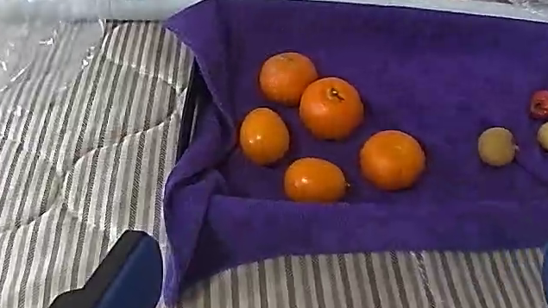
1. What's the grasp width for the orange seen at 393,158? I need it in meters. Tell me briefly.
The orange seen at 393,158 measures 0.041 m across.
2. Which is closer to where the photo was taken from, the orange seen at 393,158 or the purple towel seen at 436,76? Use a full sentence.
Between the orange seen at 393,158 and the purple towel seen at 436,76, the lens is nearest to the orange.
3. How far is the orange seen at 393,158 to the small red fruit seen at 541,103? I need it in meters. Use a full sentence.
The 3D distance between the orange seen at 393,158 and the small red fruit seen at 541,103 comes to 0.153 m.
